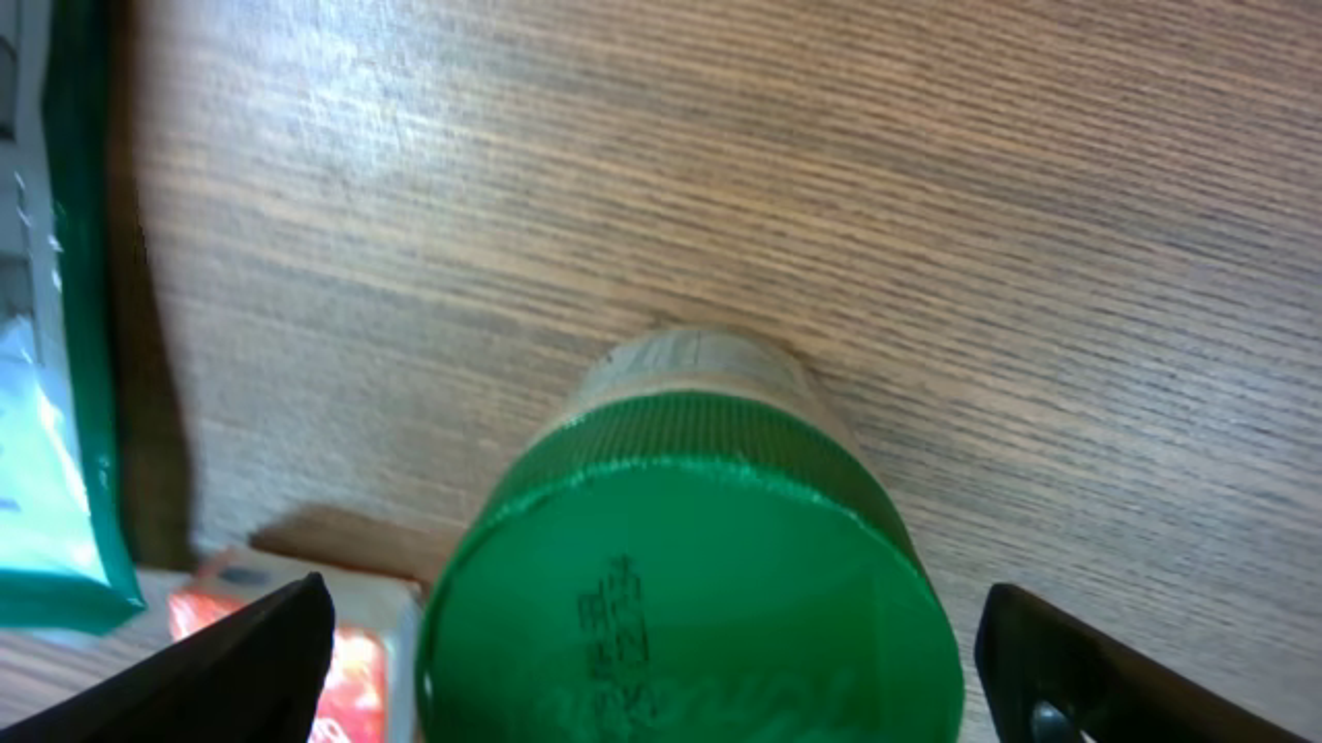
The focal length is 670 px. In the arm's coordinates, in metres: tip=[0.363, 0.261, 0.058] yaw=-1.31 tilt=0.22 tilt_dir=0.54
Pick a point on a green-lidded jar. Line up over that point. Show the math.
Green-lidded jar: pixel (686, 599)
Spot straight below the gripper: (652, 616)
Error right in the picture ≈ 0.006 m
Error up in the picture ≈ 0.014 m
Picture right, in the arm's axes = (cos(yaw), sin(yaw)) = (cos(-1.31), sin(-1.31)) = (0.258, -0.966)
Picture up, in the arm's axes = (-sin(yaw), cos(yaw)) = (0.966, 0.258)
Move = error right · picture right + error up · picture up = 0.006 · (0.258, -0.966) + 0.014 · (0.966, 0.258) = (0.015, -0.002) m
New position = tip + move = (0.363, 0.261) + (0.015, -0.002) = (0.378, 0.259) m
Length of the move = √(0.015² + (-0.002)²) = 0.015 m
Lined up to begin with (within 0.02 m)? 0.015 < 0.02, so yes
